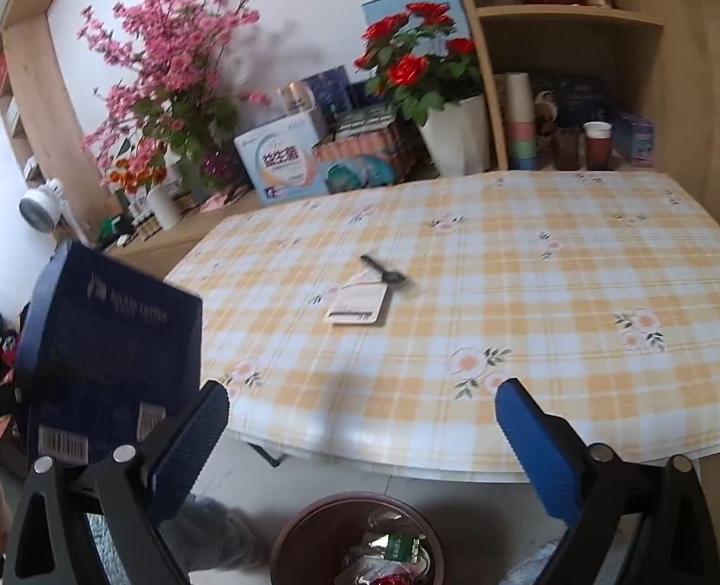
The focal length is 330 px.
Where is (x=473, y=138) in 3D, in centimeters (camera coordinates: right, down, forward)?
(24.3, -33.2, 63.9)

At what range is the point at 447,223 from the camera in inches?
20.96

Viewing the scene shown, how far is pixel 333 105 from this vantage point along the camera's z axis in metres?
0.84

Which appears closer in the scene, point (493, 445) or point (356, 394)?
point (493, 445)

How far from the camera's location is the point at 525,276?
1.245 feet

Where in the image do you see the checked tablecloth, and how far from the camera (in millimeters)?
(526,290), 362 millimeters

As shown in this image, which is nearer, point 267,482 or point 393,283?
point 393,283

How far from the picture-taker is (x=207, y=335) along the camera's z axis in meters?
0.49

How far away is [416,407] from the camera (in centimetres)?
29.4

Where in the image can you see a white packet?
(357, 303)

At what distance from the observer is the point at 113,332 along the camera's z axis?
0.17m

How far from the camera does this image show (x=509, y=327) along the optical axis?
1.085ft

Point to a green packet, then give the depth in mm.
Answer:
[401, 545], 514 mm

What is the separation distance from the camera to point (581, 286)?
336 mm

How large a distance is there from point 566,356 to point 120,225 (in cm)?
201.7

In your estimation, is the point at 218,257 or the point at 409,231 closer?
the point at 409,231

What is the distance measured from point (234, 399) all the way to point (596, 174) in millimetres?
753

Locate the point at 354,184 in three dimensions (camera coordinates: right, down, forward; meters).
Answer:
(-0.013, -0.263, 0.782)

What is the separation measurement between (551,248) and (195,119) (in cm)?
119.4

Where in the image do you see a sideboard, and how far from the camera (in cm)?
(190,225), 117.1 cm

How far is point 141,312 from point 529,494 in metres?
0.76
